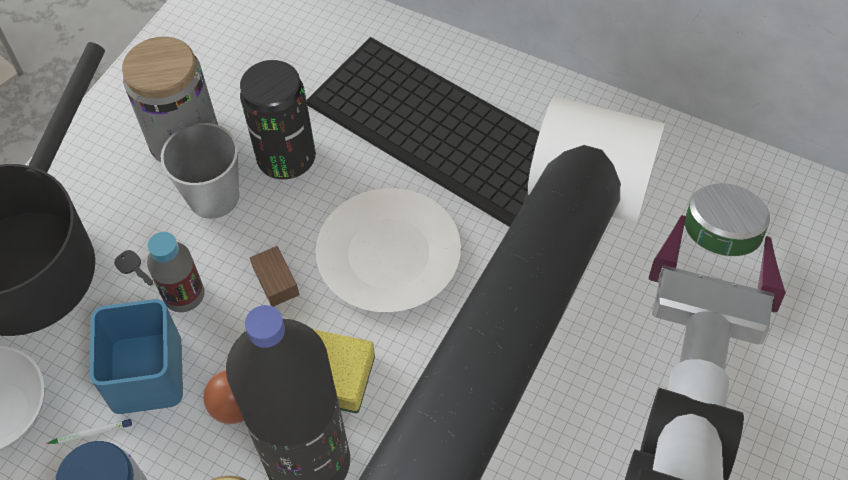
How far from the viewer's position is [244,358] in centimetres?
90.6

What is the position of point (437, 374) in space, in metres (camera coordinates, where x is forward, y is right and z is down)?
(0.697, 0.009, 0.085)

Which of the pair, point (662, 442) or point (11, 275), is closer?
point (662, 442)

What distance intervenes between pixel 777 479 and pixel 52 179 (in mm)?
837

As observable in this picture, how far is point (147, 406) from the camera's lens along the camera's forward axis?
1167mm

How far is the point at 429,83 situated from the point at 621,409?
47.8 centimetres

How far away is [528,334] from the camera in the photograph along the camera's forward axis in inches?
28.79

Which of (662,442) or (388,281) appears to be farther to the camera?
(388,281)

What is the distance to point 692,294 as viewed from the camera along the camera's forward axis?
3.553 ft

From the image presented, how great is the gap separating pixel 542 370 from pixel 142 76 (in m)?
0.549

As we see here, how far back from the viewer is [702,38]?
1253mm

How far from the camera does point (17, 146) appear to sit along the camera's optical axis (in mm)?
2244

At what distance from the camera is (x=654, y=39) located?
1291mm

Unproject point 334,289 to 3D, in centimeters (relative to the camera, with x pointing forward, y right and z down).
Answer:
(123.0, -10.0, 5.5)

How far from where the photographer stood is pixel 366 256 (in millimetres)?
1264

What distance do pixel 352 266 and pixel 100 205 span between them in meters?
0.318

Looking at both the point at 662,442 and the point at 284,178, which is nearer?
the point at 662,442
